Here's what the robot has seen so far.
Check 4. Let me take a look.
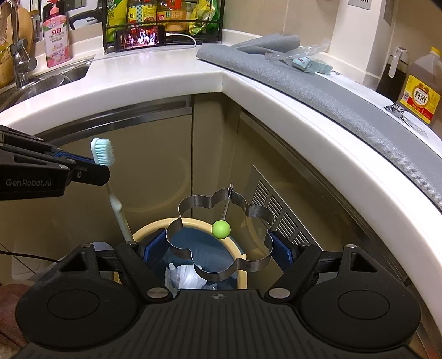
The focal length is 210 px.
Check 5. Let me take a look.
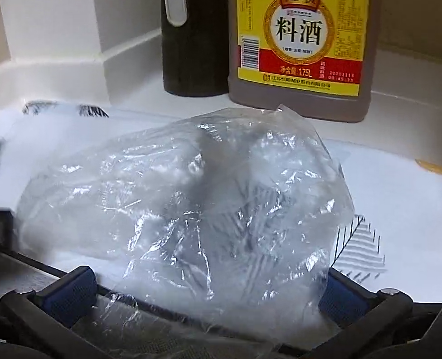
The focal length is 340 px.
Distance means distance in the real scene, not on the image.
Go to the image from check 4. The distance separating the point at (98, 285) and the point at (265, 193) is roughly 12.4 inches.
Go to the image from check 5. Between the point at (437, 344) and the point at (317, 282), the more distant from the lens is the point at (317, 282).
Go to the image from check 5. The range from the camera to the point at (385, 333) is 2.7 inches.
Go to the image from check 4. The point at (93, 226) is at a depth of 16.2 inches.
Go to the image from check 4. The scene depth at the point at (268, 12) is 16.5 inches.
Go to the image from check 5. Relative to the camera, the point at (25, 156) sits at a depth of 9.9 inches.
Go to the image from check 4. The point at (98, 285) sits 2.1 inches from the camera.
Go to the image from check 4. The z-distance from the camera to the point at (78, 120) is 9.9 inches.
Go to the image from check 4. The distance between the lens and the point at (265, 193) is 13.6 inches.
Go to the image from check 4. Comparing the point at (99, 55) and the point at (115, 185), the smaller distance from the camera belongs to the point at (115, 185).
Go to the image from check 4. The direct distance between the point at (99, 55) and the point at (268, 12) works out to 21.2 inches.
